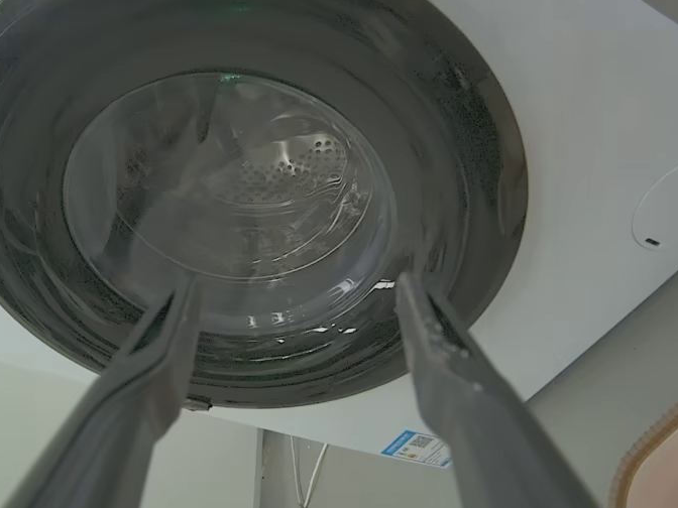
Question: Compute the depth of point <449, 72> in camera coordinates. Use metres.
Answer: Roughly 0.344 metres

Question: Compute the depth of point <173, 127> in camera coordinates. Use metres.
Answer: Roughly 0.419 metres

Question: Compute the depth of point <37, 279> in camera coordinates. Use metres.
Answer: Roughly 0.452 metres

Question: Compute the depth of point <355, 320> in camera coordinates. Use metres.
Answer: Roughly 0.539 metres

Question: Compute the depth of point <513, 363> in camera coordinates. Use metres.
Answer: Roughly 0.637 metres

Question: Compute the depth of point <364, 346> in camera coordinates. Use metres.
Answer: Roughly 0.549 metres

